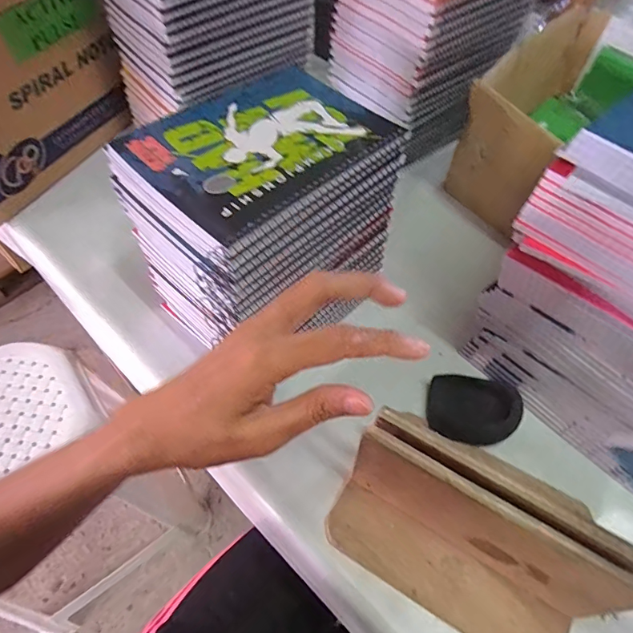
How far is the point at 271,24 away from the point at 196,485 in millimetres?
979

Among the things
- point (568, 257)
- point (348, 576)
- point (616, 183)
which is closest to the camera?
point (616, 183)

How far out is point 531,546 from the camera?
313 mm

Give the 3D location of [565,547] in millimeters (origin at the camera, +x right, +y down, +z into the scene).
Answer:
(160, 149, 295)

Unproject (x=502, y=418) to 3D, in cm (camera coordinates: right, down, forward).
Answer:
(17.2, 9.4, 42.5)

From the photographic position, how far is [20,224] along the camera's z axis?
558 millimetres

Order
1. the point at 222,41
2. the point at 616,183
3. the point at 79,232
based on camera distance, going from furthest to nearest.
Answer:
the point at 79,232, the point at 222,41, the point at 616,183

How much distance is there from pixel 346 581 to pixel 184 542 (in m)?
0.81

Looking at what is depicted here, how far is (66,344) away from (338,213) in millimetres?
1258

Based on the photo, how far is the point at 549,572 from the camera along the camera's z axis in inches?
12.75

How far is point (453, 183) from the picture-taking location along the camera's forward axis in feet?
1.97

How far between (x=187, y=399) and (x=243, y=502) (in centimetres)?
21.5

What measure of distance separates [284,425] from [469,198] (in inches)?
18.75

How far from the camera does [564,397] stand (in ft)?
1.39

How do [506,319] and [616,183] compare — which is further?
[506,319]

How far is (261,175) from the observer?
13.86 inches

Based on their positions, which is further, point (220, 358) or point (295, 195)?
point (295, 195)

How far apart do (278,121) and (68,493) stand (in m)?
0.32

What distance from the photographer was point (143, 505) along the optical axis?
1.08 m

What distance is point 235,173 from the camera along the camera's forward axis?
1.155ft

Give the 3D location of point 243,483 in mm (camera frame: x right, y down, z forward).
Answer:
(-66, 152, 418)

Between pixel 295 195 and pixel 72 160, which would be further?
pixel 72 160

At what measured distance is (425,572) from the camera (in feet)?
1.23
